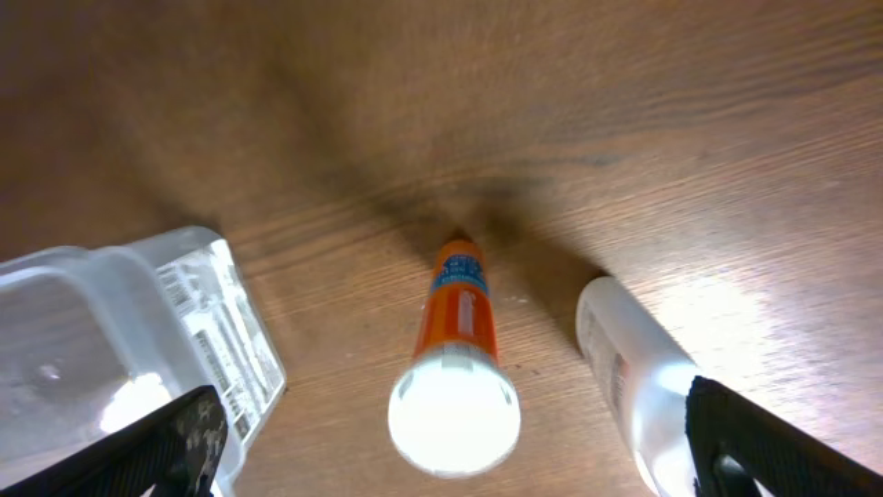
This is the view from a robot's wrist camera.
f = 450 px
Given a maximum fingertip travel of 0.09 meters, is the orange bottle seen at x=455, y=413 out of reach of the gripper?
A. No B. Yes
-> A
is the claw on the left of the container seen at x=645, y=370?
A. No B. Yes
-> B
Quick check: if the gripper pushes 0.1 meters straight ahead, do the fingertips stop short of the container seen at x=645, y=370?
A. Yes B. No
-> B
